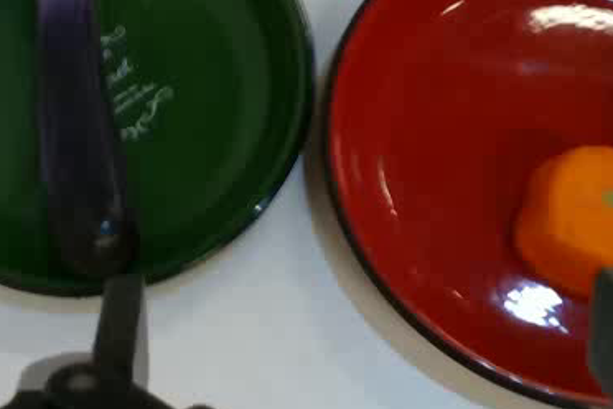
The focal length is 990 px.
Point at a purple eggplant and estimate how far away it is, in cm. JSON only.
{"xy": [83, 160], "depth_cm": 45.8}
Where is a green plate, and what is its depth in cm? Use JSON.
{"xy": [206, 45], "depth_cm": 51.8}
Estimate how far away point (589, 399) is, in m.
0.412
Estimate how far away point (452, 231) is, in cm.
47.0
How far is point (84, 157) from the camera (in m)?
0.459
